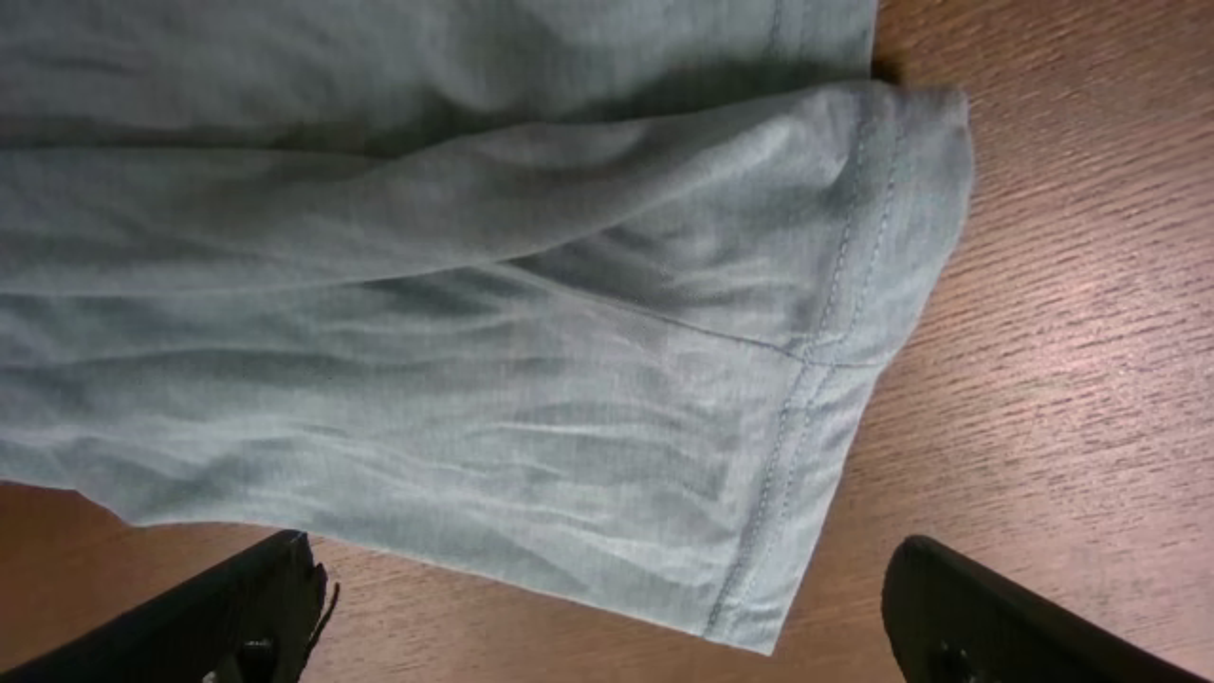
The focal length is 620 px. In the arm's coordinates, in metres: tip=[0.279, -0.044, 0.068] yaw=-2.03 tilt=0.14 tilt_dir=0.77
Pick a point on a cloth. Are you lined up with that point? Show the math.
Cloth: pixel (496, 351)
Going straight down, the gripper lands at: (638, 369)
Offset right in the image ≈ -0.039 m
Offset up in the image ≈ 0.002 m
Image right, in the arm's axes = (cos(yaw), sin(yaw)) = (cos(-2.03), sin(-2.03)) = (-0.443, -0.896)
Image up, in the arm's axes = (-sin(yaw), cos(yaw)) = (0.896, -0.443)
Move = offset right × image right + offset up × image up = -0.039 × (-0.443, -0.896) + 0.002 × (0.896, -0.443) = (0.019, 0.034) m
New position = tip + move = (0.279, -0.044) + (0.019, 0.034) = (0.298, -0.010) m
Length of the move = √(0.019² + 0.034²) = 0.039 m
Lined up (within 0.02 m)? 0.039 ≥ 0.02, so no
